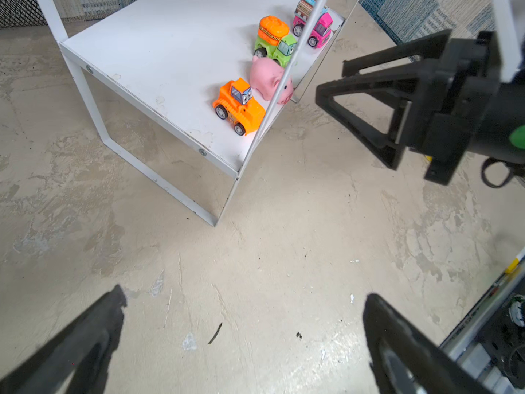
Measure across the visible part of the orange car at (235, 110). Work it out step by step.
True size ≈ 3.3 cm
Endpoints: (222, 119), (254, 98)
Apparent size = √((254 − 222)² + (119 − 98)²) = 38 px
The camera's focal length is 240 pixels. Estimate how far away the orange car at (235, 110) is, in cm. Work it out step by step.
Distance = focal length × true size ÷ apparent size = 240 × 3.3 ÷ 38 = 20.8 cm
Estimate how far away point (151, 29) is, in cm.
25.6
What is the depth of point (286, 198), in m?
0.39
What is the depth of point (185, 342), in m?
0.28
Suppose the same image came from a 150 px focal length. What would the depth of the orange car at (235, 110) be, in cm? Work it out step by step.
Distance = focal length × true size ÷ apparent size = 150 × 3.3 ÷ 38 = 13.0 cm
